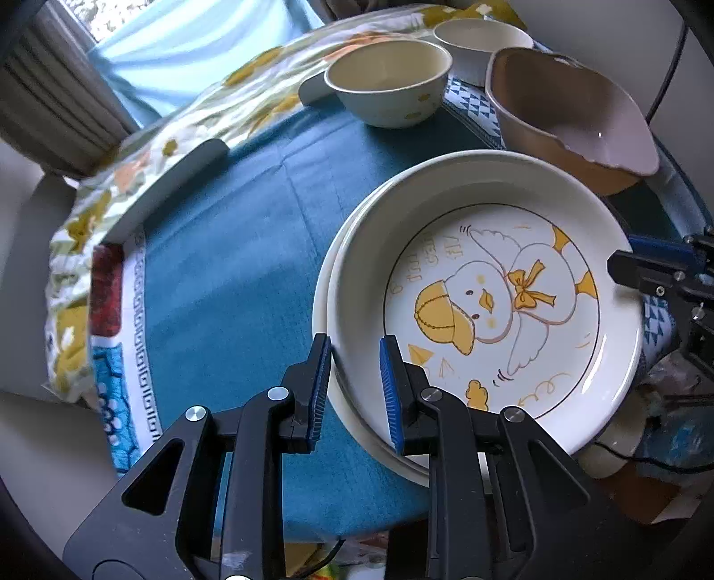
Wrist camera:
From the lens, the surface at (369, 172) is about 22.2cm away.
Seen from the camera, of the surface at (588, 350) and the surface at (289, 105) the further one is the surface at (289, 105).
In the depth comparison of the surface at (430, 226) and the surface at (377, 73), the closer one is the surface at (430, 226).
Measured in 3D, the distance from the surface at (430, 226) to the surface at (356, 300) is 6.5cm.
The distance from the camera to the surface at (438, 244) is 15.7cm.
The distance between the lens and the surface at (356, 300) is 14.1cm.
The real-world distance between the surface at (588, 350) and the surface at (369, 172) is approximately 20.8cm.
